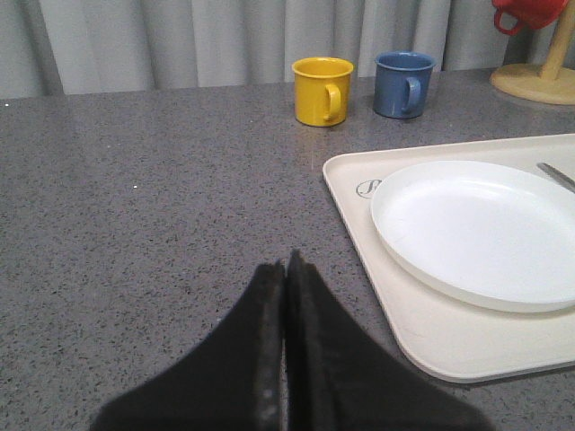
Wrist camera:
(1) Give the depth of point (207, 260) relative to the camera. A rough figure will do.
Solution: 0.35 meters.
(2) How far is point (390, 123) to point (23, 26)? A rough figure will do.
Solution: 0.53 meters.
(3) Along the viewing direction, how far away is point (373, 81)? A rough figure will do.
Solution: 0.72 meters.
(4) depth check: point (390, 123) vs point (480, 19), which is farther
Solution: Point (480, 19).
